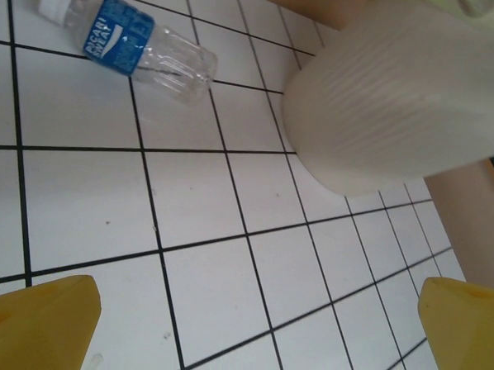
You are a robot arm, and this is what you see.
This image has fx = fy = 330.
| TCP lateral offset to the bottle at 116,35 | Left by 0.125 m. |
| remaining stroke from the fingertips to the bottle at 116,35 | 0.242 m. |
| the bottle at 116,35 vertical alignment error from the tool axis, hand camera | Up by 0.055 m. |
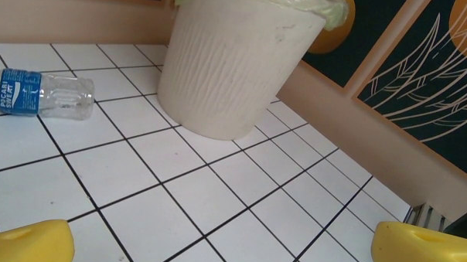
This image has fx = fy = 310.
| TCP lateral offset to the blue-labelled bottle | Left by 0.271 m. |
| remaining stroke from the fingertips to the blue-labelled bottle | 0.311 m. |
